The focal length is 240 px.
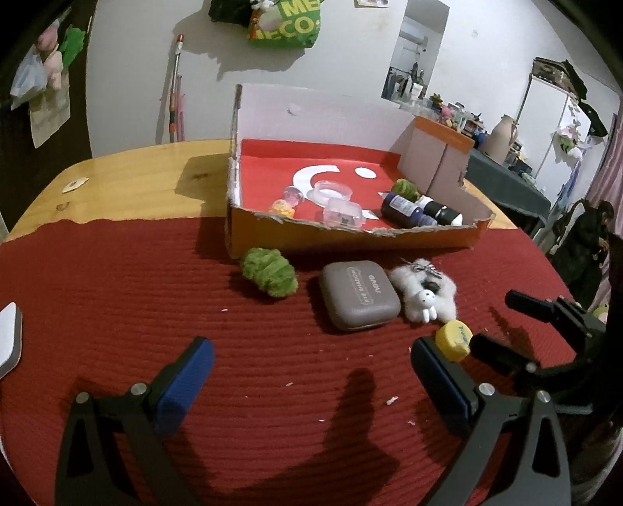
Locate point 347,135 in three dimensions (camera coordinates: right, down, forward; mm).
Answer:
(52, -202, 314)

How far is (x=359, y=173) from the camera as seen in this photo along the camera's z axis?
0.33 m

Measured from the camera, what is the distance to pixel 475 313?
6.91 inches

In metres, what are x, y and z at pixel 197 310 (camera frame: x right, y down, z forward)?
(-0.072, 0.025, 0.137)

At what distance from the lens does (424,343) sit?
0.10 metres

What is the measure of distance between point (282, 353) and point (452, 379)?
0.09 m

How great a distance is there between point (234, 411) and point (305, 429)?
3.7cm

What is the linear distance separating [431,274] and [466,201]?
0.510 ft

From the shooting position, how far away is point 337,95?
0.27 m

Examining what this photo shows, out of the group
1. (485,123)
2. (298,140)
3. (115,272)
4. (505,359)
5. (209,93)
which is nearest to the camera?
(505,359)

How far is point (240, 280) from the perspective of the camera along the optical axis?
159 mm

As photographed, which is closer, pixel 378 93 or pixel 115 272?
pixel 115 272

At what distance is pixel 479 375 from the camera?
0.438ft

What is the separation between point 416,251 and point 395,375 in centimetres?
13.2

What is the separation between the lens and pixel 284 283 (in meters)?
0.14

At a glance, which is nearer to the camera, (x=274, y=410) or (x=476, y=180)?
(x=274, y=410)

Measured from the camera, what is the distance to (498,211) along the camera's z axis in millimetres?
416

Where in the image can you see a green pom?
(269,273)
